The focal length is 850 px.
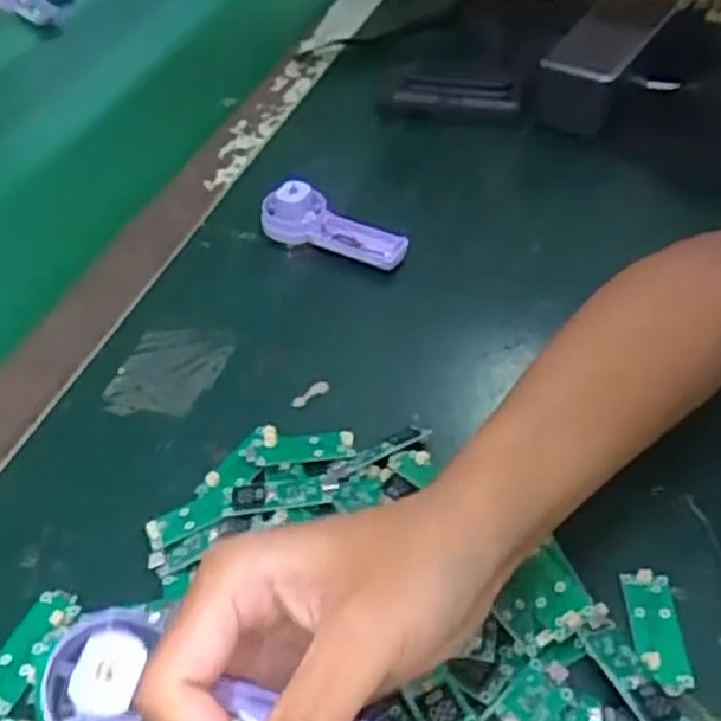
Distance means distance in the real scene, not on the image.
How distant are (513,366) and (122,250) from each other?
0.246 m

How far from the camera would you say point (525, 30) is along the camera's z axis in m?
0.682

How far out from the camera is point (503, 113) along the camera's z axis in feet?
1.986

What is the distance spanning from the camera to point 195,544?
1.207ft

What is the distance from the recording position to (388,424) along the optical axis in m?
0.423

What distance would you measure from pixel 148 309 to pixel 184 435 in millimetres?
95

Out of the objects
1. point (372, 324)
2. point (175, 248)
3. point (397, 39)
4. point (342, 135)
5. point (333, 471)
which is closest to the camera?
point (333, 471)

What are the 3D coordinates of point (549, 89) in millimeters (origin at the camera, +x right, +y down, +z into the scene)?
(129, -185, 580)

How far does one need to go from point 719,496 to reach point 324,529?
0.221 m

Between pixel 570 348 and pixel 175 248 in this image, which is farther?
pixel 175 248

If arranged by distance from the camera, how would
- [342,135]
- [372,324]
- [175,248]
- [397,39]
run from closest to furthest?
1. [372,324]
2. [175,248]
3. [342,135]
4. [397,39]

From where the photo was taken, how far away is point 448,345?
0.468 meters

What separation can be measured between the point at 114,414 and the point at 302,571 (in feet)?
0.719

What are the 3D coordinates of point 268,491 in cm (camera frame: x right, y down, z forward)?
(-4.1, 5.8, 37.4)

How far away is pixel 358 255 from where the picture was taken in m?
0.508

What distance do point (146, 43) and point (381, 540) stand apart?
29.08 inches

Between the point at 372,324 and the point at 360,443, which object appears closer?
the point at 360,443

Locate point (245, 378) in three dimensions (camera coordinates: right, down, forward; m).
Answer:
(-0.061, 0.009, 0.448)

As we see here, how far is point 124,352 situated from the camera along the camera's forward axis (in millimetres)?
461

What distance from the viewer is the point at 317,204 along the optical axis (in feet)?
1.701

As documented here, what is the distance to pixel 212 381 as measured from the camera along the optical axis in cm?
44.7

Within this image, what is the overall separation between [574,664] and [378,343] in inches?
7.67

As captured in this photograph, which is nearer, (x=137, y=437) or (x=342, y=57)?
(x=137, y=437)
